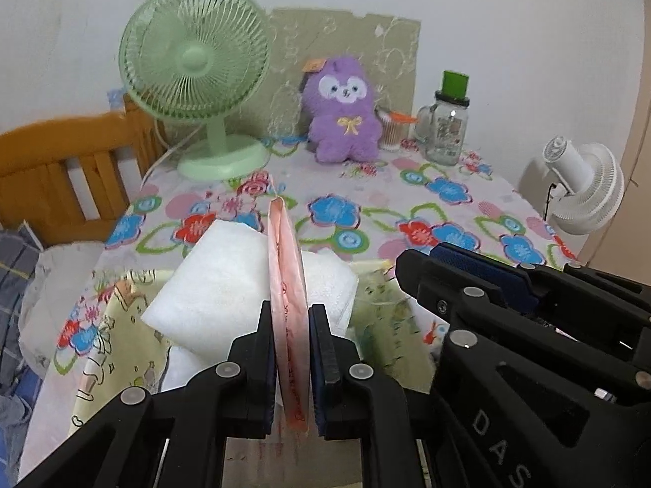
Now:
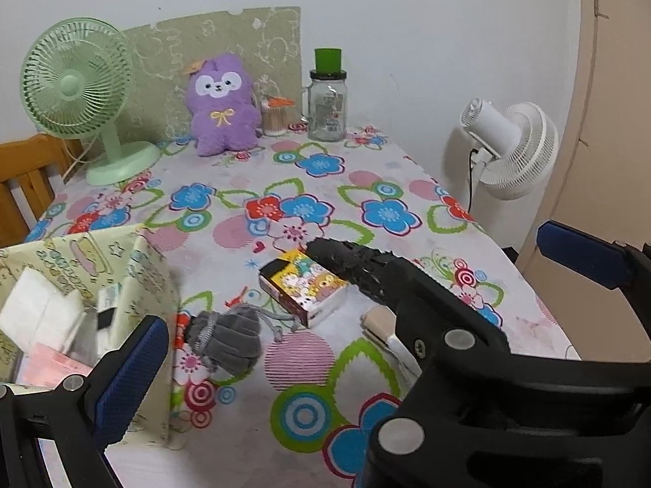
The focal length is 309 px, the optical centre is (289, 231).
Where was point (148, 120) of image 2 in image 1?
[250, 114]
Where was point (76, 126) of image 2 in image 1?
[192, 109]
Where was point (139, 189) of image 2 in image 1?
[260, 193]
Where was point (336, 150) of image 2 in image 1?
[455, 176]
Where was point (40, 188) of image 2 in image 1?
[107, 172]
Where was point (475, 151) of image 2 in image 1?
[554, 186]
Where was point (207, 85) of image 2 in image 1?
[333, 87]
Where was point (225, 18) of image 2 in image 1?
[348, 18]
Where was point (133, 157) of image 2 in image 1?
[242, 153]
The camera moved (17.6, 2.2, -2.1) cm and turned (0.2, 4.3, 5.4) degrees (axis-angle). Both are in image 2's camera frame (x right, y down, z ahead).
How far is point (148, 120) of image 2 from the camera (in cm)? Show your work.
In image 1: (250, 114)
Lens distortion: too large to triangulate
Depth by eye ≈ 63.6 cm
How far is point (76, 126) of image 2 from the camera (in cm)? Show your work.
In image 1: (192, 109)
Lens distortion: too large to triangulate
Depth by eye ≈ 41.0 cm
